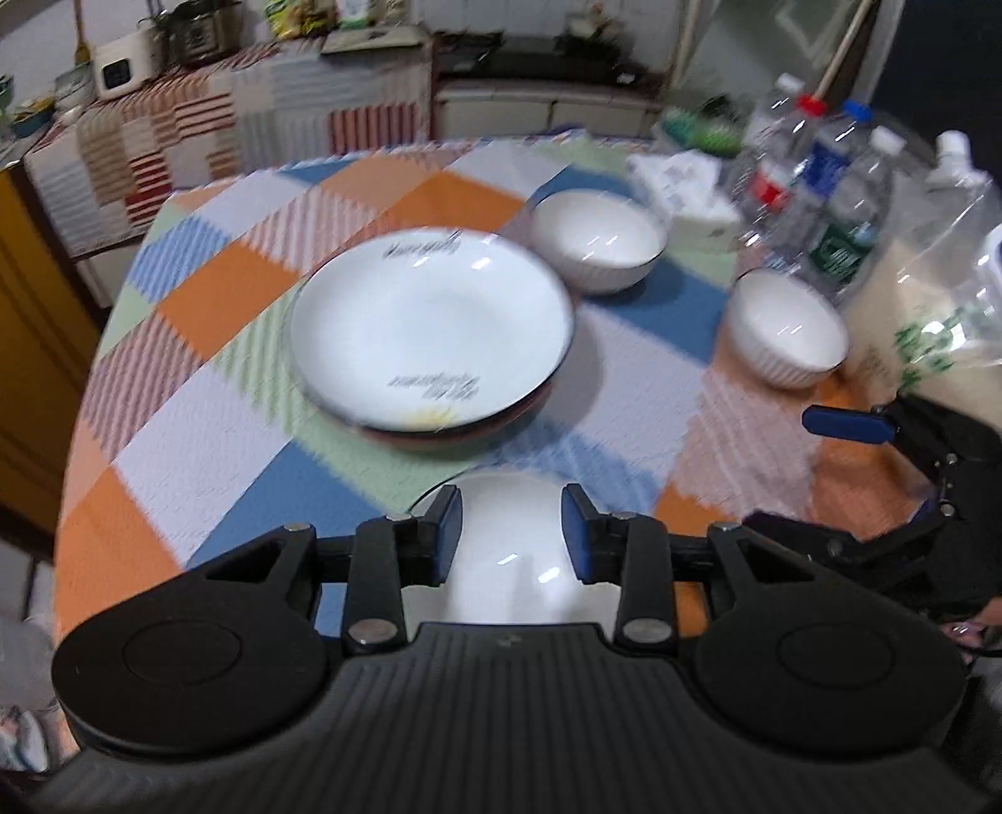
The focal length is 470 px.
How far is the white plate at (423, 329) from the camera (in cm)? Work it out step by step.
Real span ≈ 20.0 cm
Edges: (290, 349), (573, 308)
Apparent span = √((573 - 290)² + (349 - 308)²) = 286 px
Depth = focal length × real span / apparent span = 470 × 20.0 / 286 = 32.9 cm
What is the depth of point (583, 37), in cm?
122.5
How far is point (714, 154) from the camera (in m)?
0.531
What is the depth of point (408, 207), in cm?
48.7
